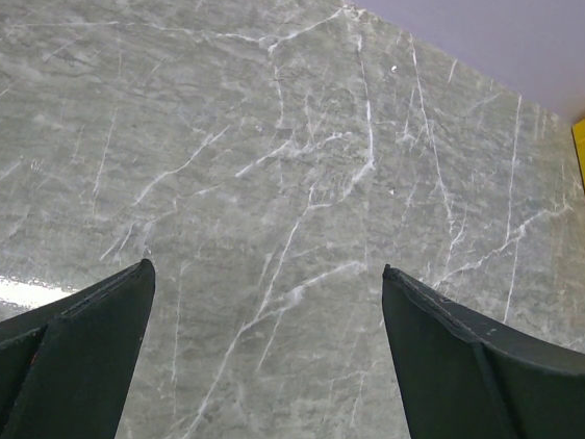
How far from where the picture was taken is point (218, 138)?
0.413 m

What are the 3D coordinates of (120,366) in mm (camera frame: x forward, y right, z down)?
(118, -51, 44)

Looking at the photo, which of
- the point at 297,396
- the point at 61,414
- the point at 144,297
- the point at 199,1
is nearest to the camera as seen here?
the point at 61,414

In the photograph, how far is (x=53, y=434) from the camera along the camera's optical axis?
0.276 ft

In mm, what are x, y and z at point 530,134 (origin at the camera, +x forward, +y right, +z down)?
(683, 395, -141)

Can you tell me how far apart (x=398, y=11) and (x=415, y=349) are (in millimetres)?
607

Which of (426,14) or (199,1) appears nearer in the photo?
(199,1)

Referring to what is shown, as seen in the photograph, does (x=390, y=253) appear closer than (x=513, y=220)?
Yes

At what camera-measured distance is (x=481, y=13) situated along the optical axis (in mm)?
592

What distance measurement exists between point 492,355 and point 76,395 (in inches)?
3.58

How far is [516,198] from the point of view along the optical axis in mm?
605

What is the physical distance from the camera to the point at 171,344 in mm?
327

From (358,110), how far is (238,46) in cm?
16.5

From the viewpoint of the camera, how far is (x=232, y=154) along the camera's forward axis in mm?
414

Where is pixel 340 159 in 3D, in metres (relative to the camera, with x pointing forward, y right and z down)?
(0.477, 0.056, -0.069)

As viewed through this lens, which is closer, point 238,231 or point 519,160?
point 238,231

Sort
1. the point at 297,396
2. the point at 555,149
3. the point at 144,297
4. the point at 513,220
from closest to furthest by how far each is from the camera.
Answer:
the point at 144,297, the point at 297,396, the point at 513,220, the point at 555,149

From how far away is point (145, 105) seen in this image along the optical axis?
0.389 metres

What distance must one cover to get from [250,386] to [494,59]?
0.624m

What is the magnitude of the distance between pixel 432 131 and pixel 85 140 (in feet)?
1.433

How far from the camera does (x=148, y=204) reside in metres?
0.358

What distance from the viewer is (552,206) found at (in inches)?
25.19

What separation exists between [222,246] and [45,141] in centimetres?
17.4
